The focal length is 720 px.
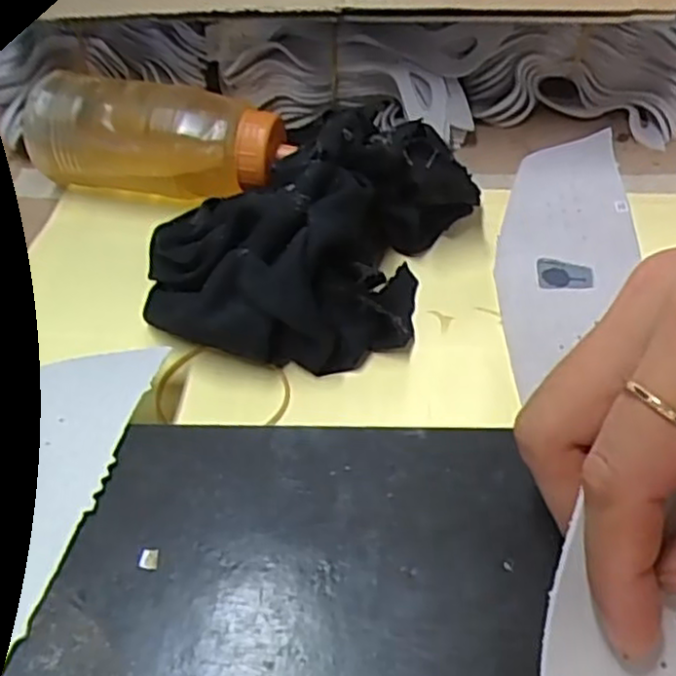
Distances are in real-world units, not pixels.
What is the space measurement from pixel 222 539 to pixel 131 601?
0.091ft

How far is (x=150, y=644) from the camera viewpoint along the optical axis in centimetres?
17.9

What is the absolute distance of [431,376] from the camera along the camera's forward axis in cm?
26.2

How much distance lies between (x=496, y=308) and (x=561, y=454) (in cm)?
11.5

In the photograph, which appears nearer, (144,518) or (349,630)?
(349,630)

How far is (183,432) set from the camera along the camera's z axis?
0.22m

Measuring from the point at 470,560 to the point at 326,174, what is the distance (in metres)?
0.14

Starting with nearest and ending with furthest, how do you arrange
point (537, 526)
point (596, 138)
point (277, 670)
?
1. point (277, 670)
2. point (537, 526)
3. point (596, 138)

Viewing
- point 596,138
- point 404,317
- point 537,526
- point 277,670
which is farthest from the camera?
point 596,138

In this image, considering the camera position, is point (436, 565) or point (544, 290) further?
point (544, 290)

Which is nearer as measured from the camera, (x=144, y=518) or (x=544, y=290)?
(x=144, y=518)

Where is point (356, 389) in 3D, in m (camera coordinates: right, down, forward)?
(0.007, 0.018, 0.259)

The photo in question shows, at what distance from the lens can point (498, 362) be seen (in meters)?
0.26

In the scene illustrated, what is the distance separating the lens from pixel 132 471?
0.700ft

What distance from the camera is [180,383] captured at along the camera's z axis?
0.27 m

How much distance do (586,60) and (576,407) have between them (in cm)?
24.6

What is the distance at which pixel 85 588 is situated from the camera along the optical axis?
0.624 feet

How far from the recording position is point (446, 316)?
0.28m

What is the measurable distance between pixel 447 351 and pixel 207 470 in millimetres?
102

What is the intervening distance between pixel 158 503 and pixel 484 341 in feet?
0.43

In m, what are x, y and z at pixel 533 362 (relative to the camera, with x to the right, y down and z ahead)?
(0.071, 0.009, 0.261)

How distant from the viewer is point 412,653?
0.574 feet

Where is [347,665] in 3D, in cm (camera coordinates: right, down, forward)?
(0.2, 7.9, 17.4)
